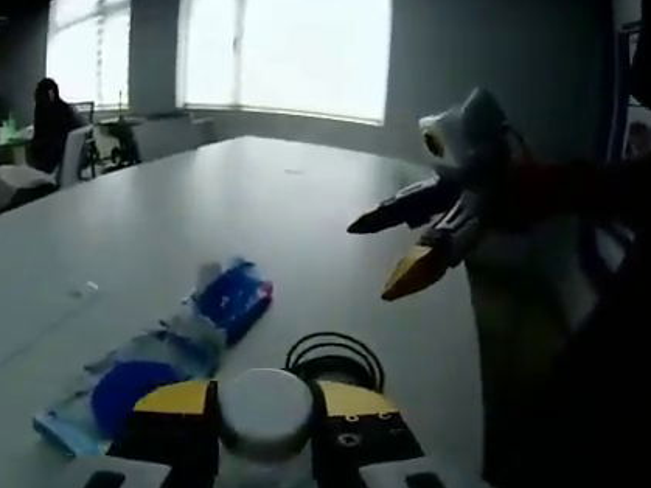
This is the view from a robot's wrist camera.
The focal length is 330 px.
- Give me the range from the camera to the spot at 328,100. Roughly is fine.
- 229 cm
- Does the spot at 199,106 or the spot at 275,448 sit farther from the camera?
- the spot at 199,106
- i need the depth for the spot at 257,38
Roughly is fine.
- 224 cm
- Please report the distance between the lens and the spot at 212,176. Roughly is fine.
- 105 cm
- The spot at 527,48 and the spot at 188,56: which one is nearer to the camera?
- the spot at 527,48
